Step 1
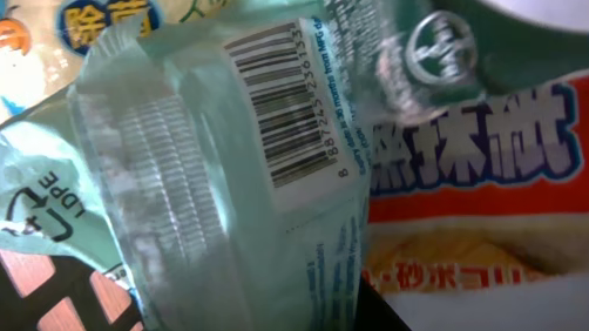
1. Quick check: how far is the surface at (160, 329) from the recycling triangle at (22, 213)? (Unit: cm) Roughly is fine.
3 cm
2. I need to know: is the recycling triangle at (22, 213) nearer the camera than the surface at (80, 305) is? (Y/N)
Y
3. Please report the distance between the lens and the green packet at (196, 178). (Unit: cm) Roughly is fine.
6 cm
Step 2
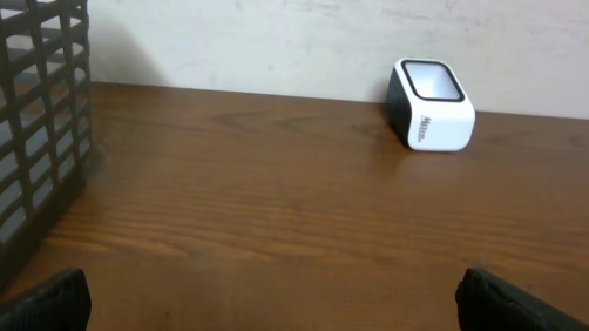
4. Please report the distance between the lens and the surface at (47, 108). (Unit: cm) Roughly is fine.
26 cm
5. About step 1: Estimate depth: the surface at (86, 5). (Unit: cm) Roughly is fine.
7 cm
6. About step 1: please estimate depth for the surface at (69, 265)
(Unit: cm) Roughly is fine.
13 cm
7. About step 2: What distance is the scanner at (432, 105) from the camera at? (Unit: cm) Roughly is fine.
49 cm
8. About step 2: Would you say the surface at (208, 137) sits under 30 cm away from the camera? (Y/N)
N
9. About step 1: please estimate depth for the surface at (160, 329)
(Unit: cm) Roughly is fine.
6 cm
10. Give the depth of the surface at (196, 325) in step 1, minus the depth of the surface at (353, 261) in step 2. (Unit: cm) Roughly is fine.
-28 cm
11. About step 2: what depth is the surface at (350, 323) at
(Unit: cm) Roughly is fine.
28 cm
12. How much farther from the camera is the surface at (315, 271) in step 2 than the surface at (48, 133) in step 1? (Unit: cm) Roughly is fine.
26 cm
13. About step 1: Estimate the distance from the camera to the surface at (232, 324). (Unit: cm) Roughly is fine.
6 cm
